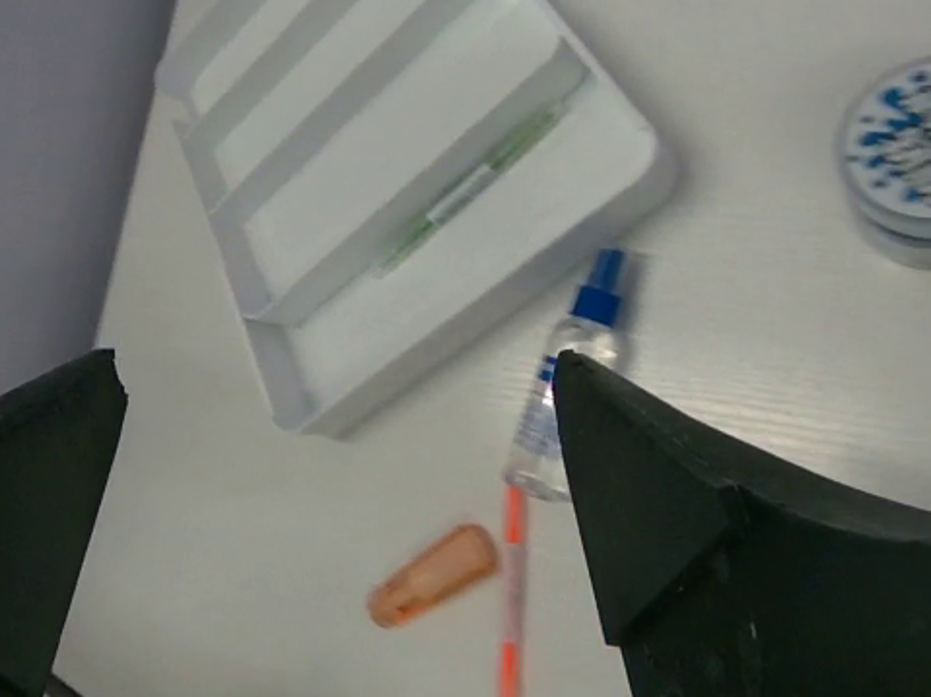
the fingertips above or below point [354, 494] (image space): Above
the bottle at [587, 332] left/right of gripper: Right
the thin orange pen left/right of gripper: Right
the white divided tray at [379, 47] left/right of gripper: Right
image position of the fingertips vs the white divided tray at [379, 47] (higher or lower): Lower
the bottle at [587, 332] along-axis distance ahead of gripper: 137 mm
